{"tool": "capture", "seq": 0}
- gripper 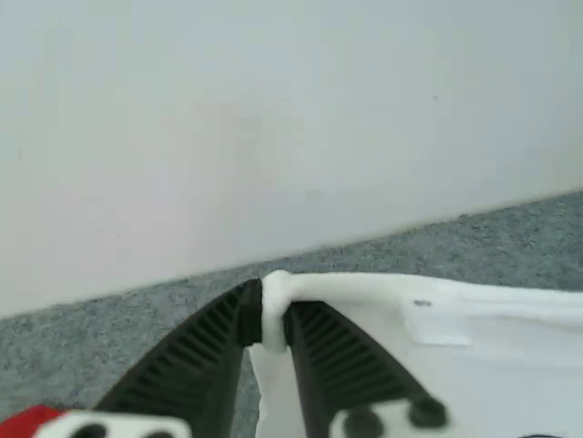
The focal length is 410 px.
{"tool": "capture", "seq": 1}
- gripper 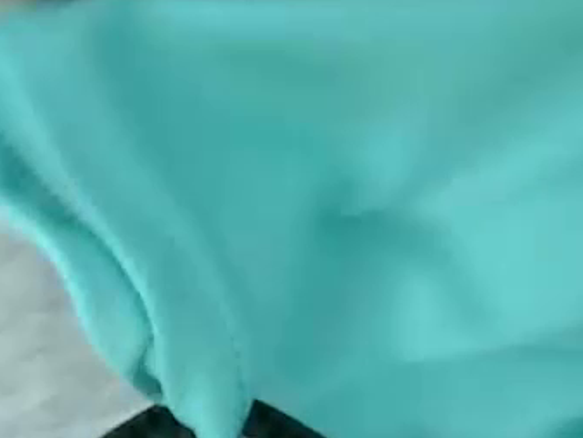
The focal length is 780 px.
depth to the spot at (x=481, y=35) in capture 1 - 6.8 inches
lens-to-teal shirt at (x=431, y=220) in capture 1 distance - 7.0 inches
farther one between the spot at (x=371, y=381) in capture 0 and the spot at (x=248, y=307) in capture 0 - the spot at (x=248, y=307) in capture 0
